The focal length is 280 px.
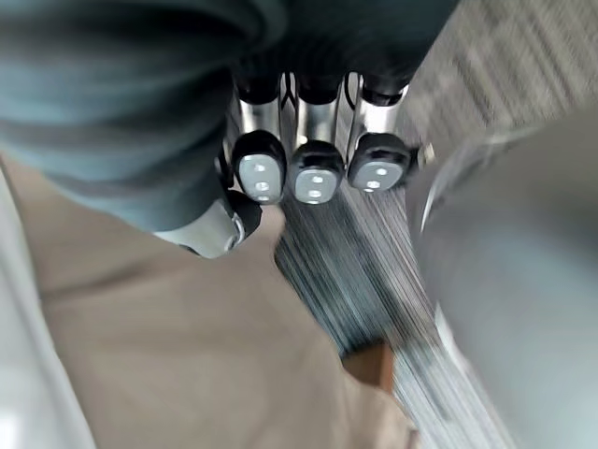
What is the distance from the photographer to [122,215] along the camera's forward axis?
0.231 ft

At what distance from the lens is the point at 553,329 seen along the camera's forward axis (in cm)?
11.1

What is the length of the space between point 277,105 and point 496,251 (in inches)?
4.89

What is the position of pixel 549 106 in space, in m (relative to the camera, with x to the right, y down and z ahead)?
(0.428, -0.212, 0.462)

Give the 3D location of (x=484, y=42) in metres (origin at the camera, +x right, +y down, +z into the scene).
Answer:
(0.325, -0.322, 0.472)

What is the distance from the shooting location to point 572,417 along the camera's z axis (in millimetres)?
102

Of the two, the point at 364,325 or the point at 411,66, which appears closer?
the point at 411,66

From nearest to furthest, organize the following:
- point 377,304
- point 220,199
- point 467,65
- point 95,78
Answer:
point 95,78, point 220,199, point 467,65, point 377,304

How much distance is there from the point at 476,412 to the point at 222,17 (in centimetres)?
80.0

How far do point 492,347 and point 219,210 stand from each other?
0.468 ft

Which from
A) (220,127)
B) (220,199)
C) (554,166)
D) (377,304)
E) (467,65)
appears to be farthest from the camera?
(377,304)

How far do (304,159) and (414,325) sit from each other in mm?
600

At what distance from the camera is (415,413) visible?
637 mm

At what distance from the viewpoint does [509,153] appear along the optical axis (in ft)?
0.497

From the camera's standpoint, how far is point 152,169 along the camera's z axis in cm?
6.1

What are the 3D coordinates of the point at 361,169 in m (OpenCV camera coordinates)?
(0.026, -0.024, 0.105)

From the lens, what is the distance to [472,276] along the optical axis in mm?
151

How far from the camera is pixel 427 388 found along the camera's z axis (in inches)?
24.44

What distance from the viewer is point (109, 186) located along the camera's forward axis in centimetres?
6.1

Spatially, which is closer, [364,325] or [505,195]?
[505,195]

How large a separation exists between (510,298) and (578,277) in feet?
0.092

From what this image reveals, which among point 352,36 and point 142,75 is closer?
point 142,75

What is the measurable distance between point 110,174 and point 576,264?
0.514ft
